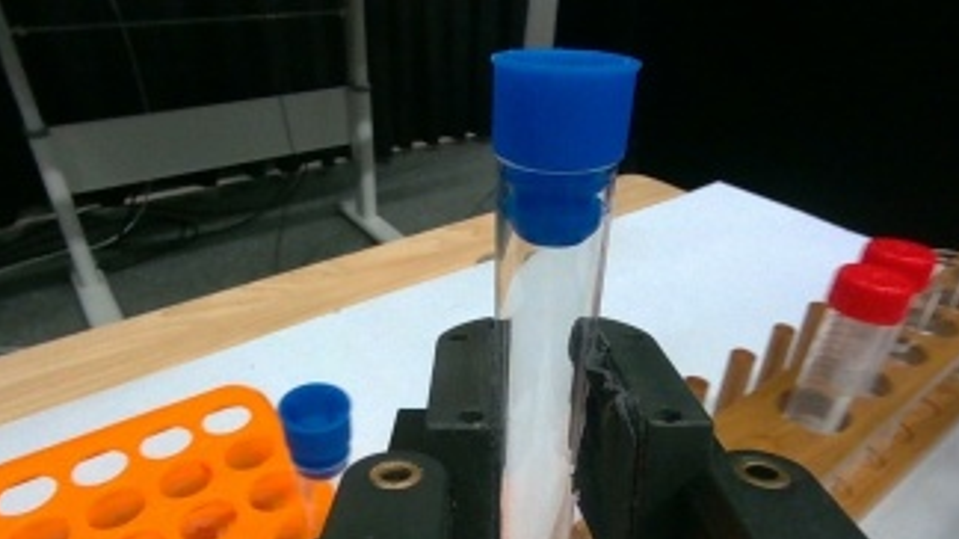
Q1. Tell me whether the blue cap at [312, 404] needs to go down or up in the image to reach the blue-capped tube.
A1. Up

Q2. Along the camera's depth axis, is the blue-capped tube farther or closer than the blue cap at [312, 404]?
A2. Closer

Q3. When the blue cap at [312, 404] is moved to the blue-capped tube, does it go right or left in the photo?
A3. Right

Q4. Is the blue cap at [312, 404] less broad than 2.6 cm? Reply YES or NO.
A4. YES

